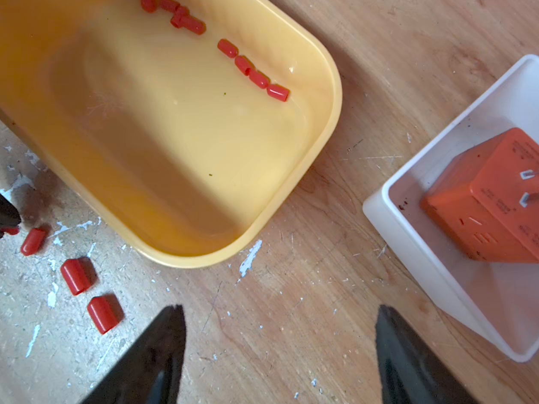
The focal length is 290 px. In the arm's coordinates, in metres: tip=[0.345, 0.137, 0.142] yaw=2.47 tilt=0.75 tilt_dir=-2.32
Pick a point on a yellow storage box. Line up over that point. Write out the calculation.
Yellow storage box: pixel (328, 106)
Spot straight below the gripper: (276, 284)
Offset right in the picture ≈ 0.035 m
Offset up in the picture ≈ 0.116 m
Picture right, in the arm's axes = (cos(yaw), sin(yaw)) = (cos(2.47), sin(2.47)) = (-0.783, 0.622)
Picture up, in the arm's axes = (-sin(yaw), cos(yaw)) = (-0.622, -0.783)
Move = offset right * picture right + offset up * picture up = 0.035 * (-0.783, 0.622) + 0.116 * (-0.622, -0.783) = (-0.100, -0.069) m
Goal = tip + move = (0.345, 0.137) + (-0.100, -0.069) = (0.245, 0.068) m
Distance to move = sqrt((-0.100)^2 + (-0.069)^2) = 0.121 m
Already lined up (within 0.02 m)? 0.121 >= 0.02, so no
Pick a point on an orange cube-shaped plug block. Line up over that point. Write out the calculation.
Orange cube-shaped plug block: pixel (507, 195)
Spot straight below the gripper: (276, 284)
Offset right in the picture ≈ 0.139 m
Offset up in the picture ≈ 0.053 m
Picture right, in the arm's axes = (cos(yaw), sin(yaw)) = (cos(2.47), sin(2.47)) = (-0.783, 0.622)
Picture up, in the arm's axes = (-sin(yaw), cos(yaw)) = (-0.622, -0.783)
Move = offset right * picture right + offset up * picture up = 0.139 * (-0.783, 0.622) + 0.053 * (-0.622, -0.783) = (-0.142, 0.045) m
Goal = tip + move = (0.345, 0.137) + (-0.142, 0.045) = (0.203, 0.182) m
Distance to move = sqrt((-0.142)^2 + 0.045^2) = 0.149 m
Already lined up (within 0.02 m)? 0.149 >= 0.02, so no
